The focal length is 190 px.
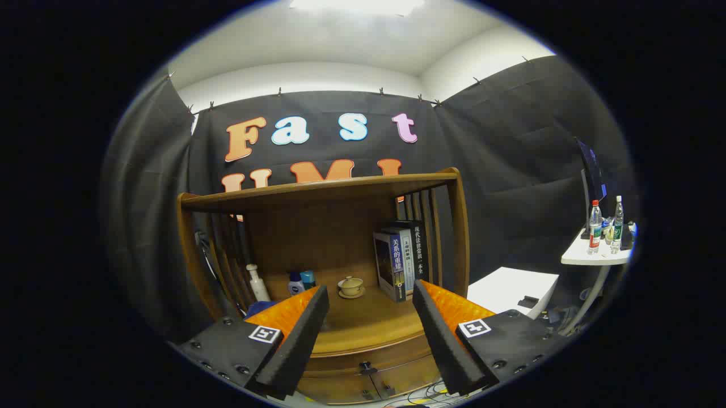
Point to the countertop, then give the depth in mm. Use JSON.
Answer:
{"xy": [363, 326], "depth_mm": 402}

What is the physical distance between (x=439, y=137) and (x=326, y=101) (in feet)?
3.10

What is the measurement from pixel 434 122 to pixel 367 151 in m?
0.75

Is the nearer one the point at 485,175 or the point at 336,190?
the point at 336,190

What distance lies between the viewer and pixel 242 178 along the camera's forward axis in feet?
2.82

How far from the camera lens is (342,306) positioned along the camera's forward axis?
1.716 ft

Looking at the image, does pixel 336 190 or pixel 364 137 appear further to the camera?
pixel 364 137

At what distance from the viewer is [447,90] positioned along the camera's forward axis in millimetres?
1328

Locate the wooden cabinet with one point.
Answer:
(323, 198)

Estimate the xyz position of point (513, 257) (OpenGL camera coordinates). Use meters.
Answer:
(1.021, -0.371, -0.968)

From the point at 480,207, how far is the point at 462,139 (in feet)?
2.15

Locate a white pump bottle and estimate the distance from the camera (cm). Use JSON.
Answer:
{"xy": [258, 282], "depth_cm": 46.7}

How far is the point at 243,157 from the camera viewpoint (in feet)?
2.79

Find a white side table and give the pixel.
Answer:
(592, 258)

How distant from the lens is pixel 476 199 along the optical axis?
48.24 inches

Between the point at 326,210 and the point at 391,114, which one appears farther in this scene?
the point at 391,114

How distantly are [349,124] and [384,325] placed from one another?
119.7 centimetres

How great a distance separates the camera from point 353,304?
21.25 inches

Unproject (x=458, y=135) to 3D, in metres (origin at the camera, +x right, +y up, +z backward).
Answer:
(0.763, 0.733, -1.310)

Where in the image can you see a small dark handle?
(366, 368)

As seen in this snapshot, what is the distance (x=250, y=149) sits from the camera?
0.86m

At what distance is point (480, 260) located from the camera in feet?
3.87

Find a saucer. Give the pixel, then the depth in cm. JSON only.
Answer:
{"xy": [345, 296], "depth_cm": 57.2}
